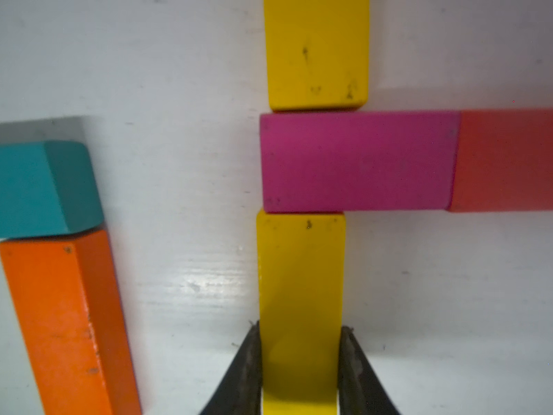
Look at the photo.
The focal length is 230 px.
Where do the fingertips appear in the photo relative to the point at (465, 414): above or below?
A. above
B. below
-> A
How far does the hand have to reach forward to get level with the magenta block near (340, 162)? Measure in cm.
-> 1.0 centimetres
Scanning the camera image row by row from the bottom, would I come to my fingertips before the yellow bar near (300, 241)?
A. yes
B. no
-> A
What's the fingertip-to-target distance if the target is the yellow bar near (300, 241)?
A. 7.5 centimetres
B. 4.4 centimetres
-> B
